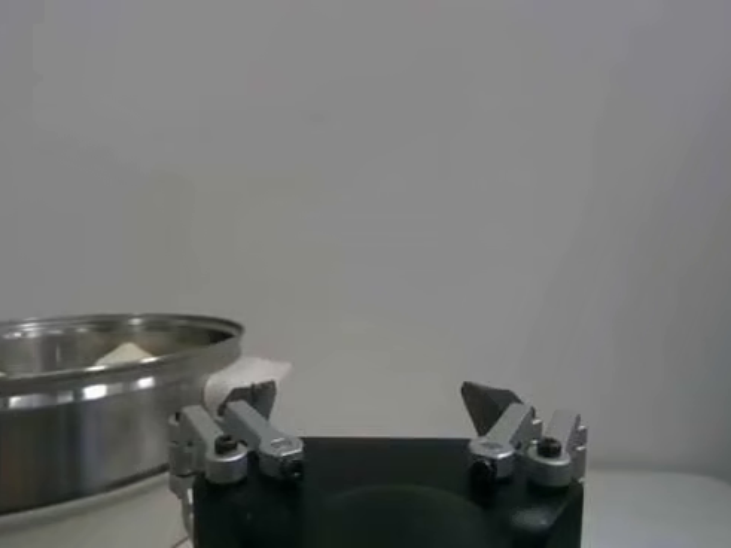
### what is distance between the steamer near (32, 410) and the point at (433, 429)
51.0 cm.

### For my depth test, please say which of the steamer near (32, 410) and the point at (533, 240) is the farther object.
The point at (533, 240).

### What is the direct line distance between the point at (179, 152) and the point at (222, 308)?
23.2 cm.

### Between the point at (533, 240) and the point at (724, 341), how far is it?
25.8 cm.

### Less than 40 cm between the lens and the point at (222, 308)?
Nope.

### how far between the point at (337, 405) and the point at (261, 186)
32.0 cm.

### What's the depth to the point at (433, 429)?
66.2 cm.

